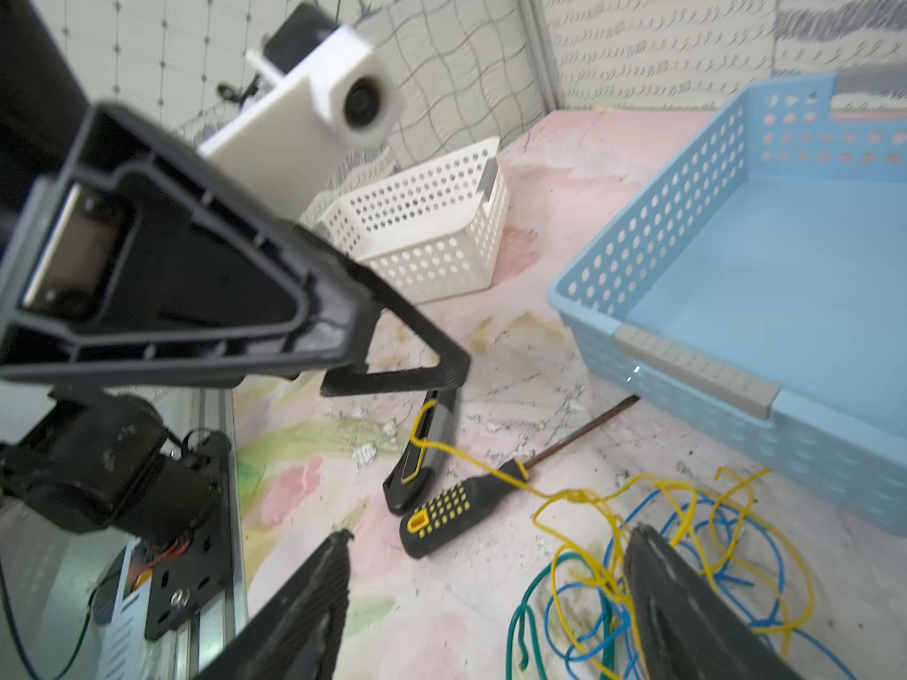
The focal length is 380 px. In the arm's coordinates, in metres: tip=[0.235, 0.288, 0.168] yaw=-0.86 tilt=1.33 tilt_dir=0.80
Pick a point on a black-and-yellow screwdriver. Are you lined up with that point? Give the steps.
Black-and-yellow screwdriver: pixel (447, 514)
Going straight down, the gripper lands at: (595, 675)
Error right in the image ~ -0.077 m
Error up in the image ~ 0.077 m
Image right, in the arm's axes = (cos(yaw), sin(yaw)) = (cos(-0.86), sin(-0.86)) = (0.652, -0.758)
Image up, in the arm's axes = (-sin(yaw), cos(yaw)) = (0.758, 0.652)
Move = error right * image right + error up * image up = -0.077 * (0.652, -0.758) + 0.077 * (0.758, 0.652) = (0.008, 0.109) m
Goal = tip + move = (0.235, 0.288) + (0.008, 0.109) = (0.243, 0.397) m
Distance to move = sqrt(0.008**2 + 0.109**2) = 0.109 m
Lined up (within 0.02 m)? 0.109 >= 0.02, so no
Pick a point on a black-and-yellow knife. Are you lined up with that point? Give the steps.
Black-and-yellow knife: pixel (418, 464)
Going straight down, the gripper lands at: (595, 675)
Error right in the image ~ -0.105 m
Error up in the image ~ 0.118 m
Image right, in the arm's axes = (cos(yaw), sin(yaw)) = (cos(-0.86), sin(-0.86)) = (0.652, -0.758)
Image up, in the arm's axes = (-sin(yaw), cos(yaw)) = (0.758, 0.652)
Move = error right * image right + error up * image up = -0.105 * (0.652, -0.758) + 0.118 * (0.758, 0.652) = (0.021, 0.157) m
Goal = tip + move = (0.235, 0.288) + (0.021, 0.157) = (0.256, 0.445) m
Distance to move = sqrt(0.021**2 + 0.157**2) = 0.158 m
Lined up (within 0.02 m)? 0.158 >= 0.02, so no
